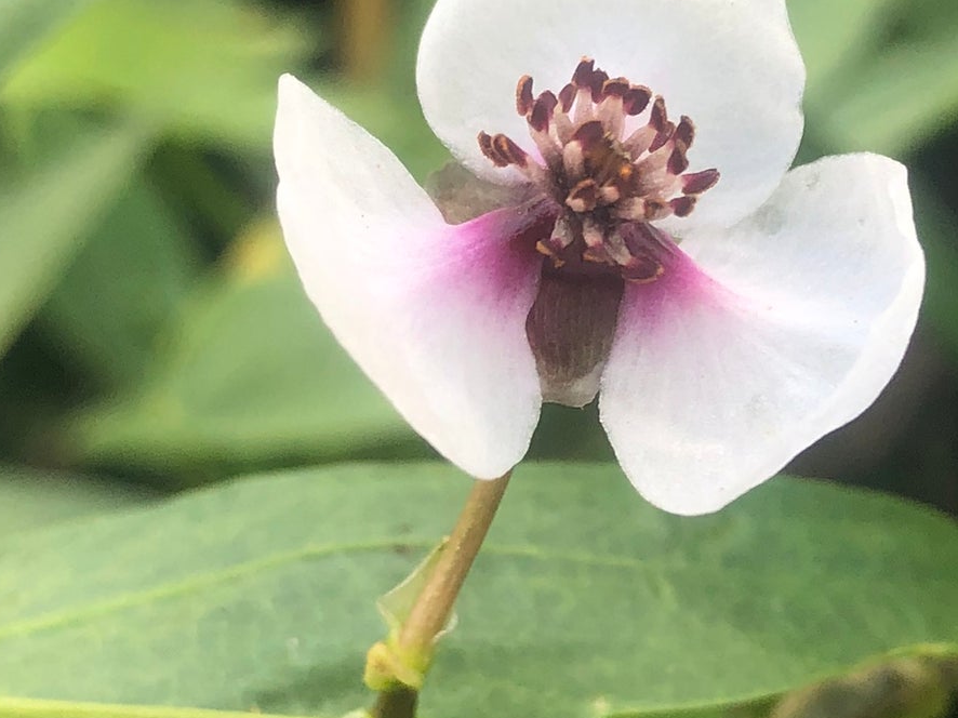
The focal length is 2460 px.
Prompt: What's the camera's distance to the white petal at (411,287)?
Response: about 0.090 metres

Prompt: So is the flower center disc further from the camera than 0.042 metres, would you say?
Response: yes

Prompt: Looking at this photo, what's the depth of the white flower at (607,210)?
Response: about 0.097 metres

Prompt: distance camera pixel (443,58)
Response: about 0.093 metres

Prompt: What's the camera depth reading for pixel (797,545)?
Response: about 0.106 metres

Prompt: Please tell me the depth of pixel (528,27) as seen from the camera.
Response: about 0.093 metres

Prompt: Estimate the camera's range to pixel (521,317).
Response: about 0.096 metres

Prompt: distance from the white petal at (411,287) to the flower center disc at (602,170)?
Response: about 0.011 metres

